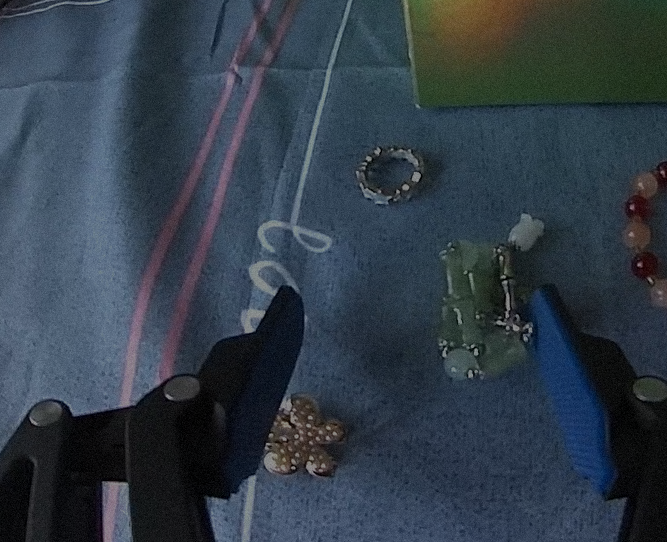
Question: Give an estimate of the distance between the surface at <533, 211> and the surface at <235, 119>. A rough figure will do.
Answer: 12 cm.

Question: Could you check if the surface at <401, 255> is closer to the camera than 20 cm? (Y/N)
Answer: Y.

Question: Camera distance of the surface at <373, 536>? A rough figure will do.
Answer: 11 cm.

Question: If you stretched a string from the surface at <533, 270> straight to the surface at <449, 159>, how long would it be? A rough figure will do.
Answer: 5 cm.

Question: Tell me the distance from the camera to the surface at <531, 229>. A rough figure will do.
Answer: 13 cm.

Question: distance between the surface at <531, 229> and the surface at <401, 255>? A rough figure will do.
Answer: 4 cm.

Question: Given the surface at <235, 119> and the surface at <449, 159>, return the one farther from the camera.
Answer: The surface at <235, 119>.

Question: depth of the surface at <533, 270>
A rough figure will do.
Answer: 13 cm.

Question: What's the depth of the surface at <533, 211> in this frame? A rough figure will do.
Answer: 14 cm.

